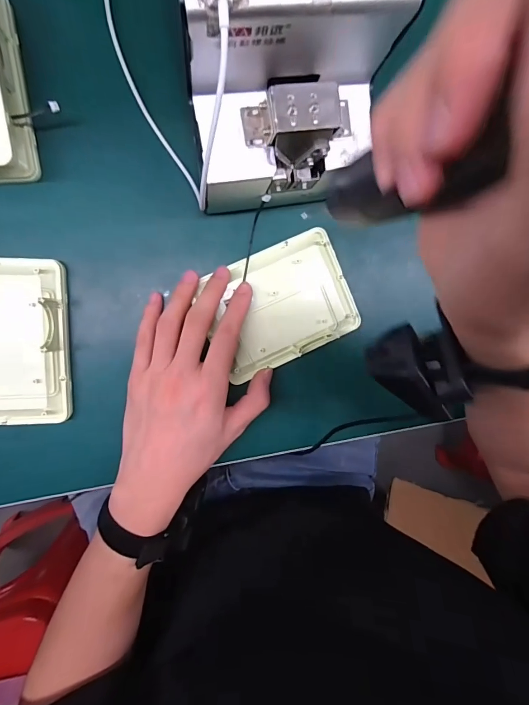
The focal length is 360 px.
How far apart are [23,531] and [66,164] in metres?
1.027

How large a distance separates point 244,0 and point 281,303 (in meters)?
0.193

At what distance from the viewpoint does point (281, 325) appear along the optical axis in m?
0.321

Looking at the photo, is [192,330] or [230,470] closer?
[192,330]

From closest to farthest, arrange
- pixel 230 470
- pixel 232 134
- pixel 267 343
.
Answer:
pixel 232 134, pixel 267 343, pixel 230 470

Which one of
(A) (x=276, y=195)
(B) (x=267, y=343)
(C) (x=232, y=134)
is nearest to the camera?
(C) (x=232, y=134)

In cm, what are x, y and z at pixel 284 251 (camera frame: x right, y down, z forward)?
(1.8, -8.9, 31.8)

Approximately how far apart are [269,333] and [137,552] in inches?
8.14

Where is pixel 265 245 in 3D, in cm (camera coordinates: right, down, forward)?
(0.1, -9.5, 32.1)

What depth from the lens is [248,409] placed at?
311 mm

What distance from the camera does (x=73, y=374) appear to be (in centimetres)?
31.5

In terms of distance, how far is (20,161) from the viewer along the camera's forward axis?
10.95 inches

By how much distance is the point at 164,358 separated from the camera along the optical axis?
11.31 inches

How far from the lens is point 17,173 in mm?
282

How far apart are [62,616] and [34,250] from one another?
1.031 ft

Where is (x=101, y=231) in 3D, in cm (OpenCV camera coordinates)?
(-13.7, -10.2, 30.3)

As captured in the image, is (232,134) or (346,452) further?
(346,452)

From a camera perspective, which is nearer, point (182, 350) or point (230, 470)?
point (182, 350)

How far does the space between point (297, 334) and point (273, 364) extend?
0.035m

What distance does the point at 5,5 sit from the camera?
26.8 cm

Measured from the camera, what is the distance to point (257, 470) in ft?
1.584

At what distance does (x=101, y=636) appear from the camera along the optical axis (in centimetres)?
31.2

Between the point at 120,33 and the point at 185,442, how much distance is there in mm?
327
